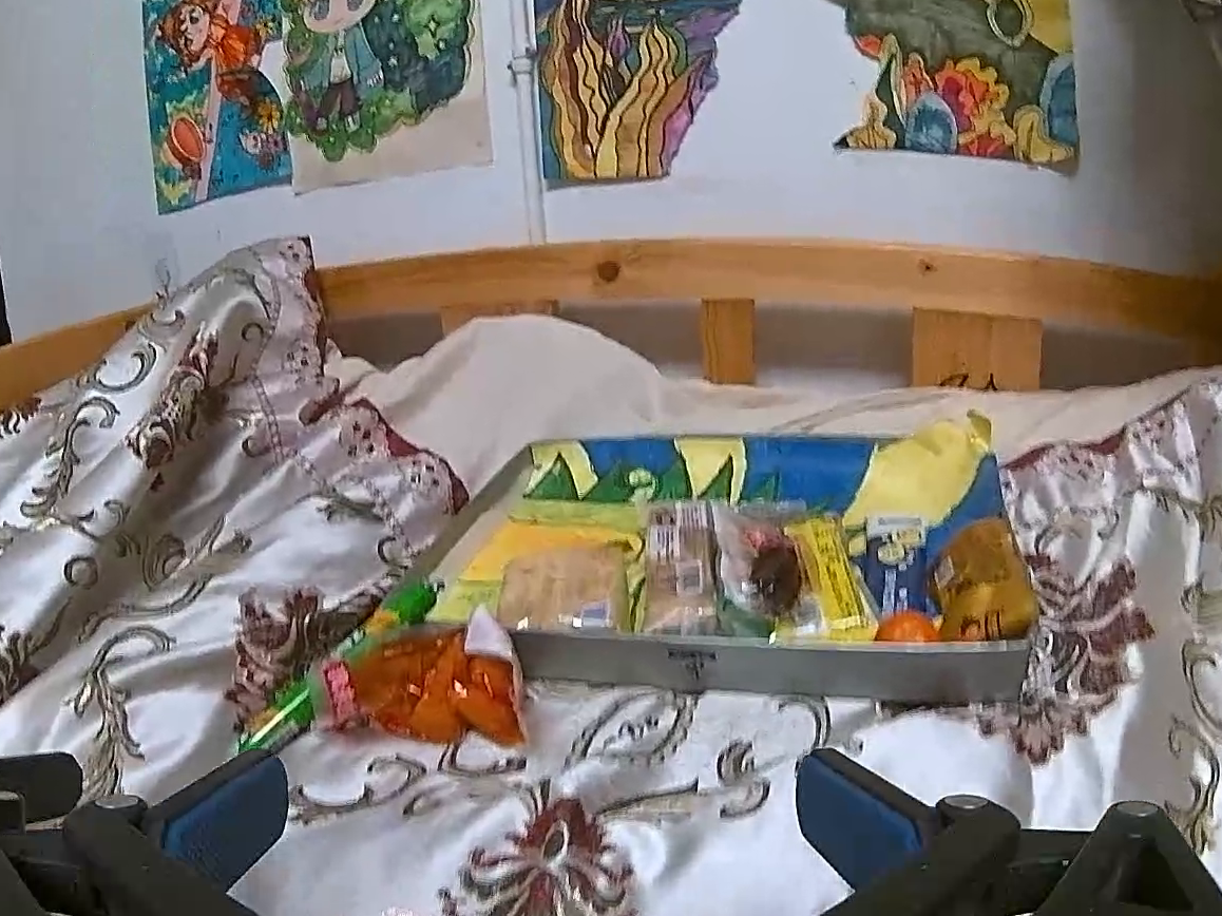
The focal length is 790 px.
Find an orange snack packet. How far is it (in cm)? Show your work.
Pixel: (430, 683)
Edge pixels: (311, 688), (519, 676)
Apparent size = √((519 − 311)² + (688 − 676)²) = 208 px
True size ≈ 10.1 cm
Distance from the camera = focal length × true size ÷ apparent size = 790 × 10.1 ÷ 208 = 38.4 cm
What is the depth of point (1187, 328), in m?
0.494
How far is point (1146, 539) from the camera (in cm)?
36.0
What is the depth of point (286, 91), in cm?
77.4
